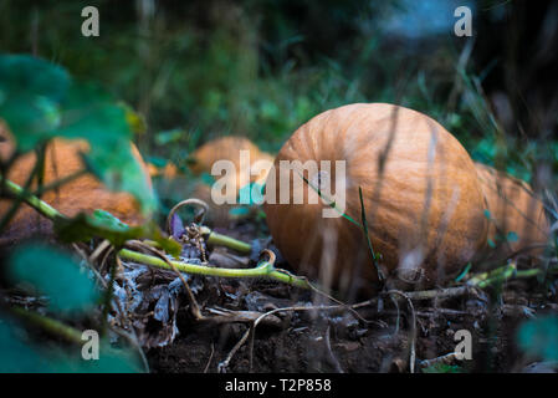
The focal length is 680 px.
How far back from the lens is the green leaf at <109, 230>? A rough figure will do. about 26 inches
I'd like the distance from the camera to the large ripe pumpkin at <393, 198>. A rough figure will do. about 36 inches
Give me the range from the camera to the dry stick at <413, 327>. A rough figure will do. about 31 inches
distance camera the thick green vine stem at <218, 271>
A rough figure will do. about 32 inches
